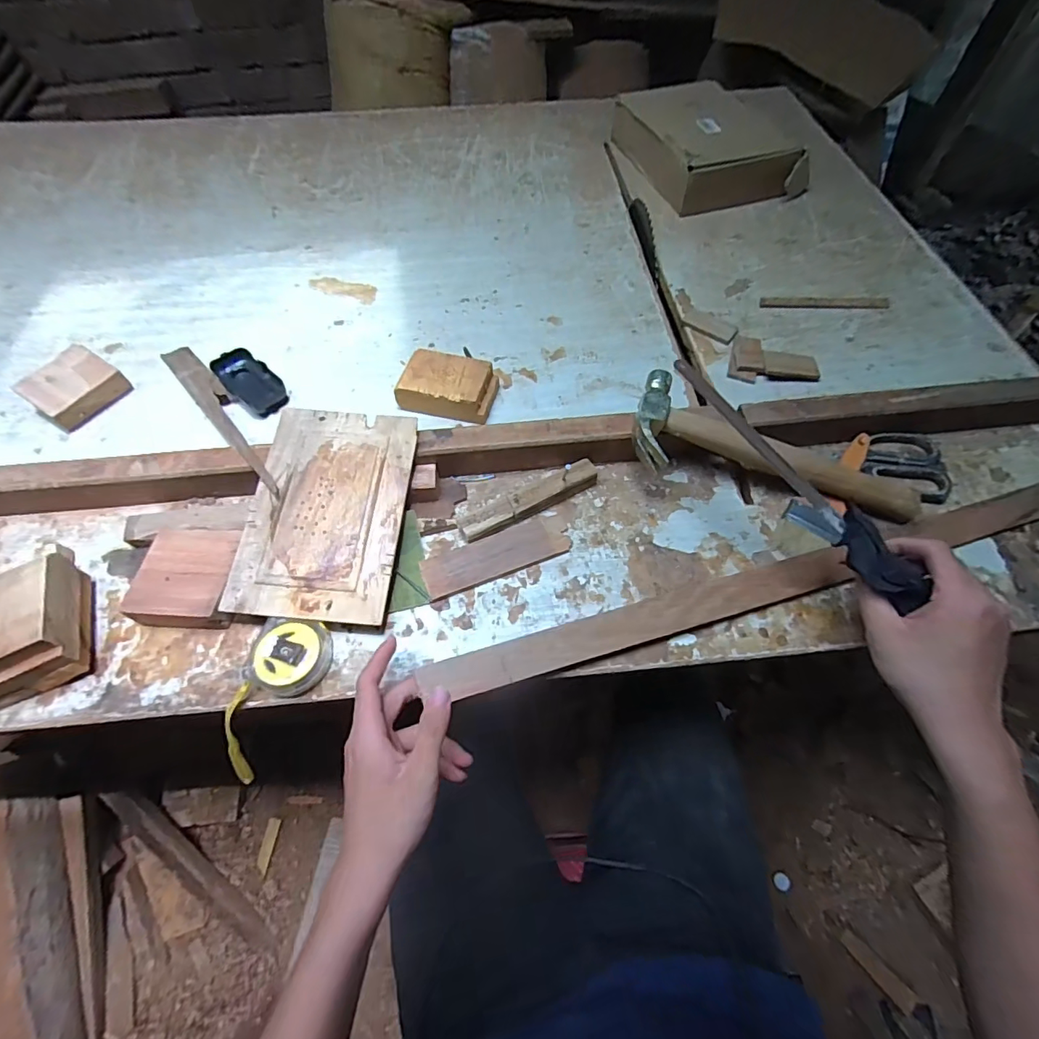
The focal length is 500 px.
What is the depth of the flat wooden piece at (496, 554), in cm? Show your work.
Edge pixels: (422, 579), (563, 526)
True size ≈ 15.2 cm
Size in pixels = √((563 - 422)² + (579 - 526)²) = 151 px
Depth = focal length · true size / size in pixels = 500 · 15.2 / 151 = 50.3 cm
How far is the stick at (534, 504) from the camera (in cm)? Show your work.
Edge pixels: (460, 532), (596, 469)
True size ≈ 16.0 cm
Size in pixels = √((596 - 460)² + (532 - 469)²) = 150 px
Depth = focal length · true size / size in pixels = 500 · 16.0 / 150 = 53.3 cm
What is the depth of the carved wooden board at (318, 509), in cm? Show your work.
Edge pixels: (341, 412), (300, 618)
True size ≈ 20.6 cm
Size in pixels = √((341 - 300)² + (618 - 412)²) = 210 px
Depth = focal length · true size / size in pixels = 500 · 20.6 / 210 = 49.0 cm
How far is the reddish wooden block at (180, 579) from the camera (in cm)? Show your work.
Edge pixels: (121, 612), (240, 532)
True size ≈ 13.9 cm
Size in pixels = √((240 - 121)² + (612 - 532)²) = 143 px
Depth = focal length · true size / size in pixels = 500 · 13.9 / 143 = 48.6 cm
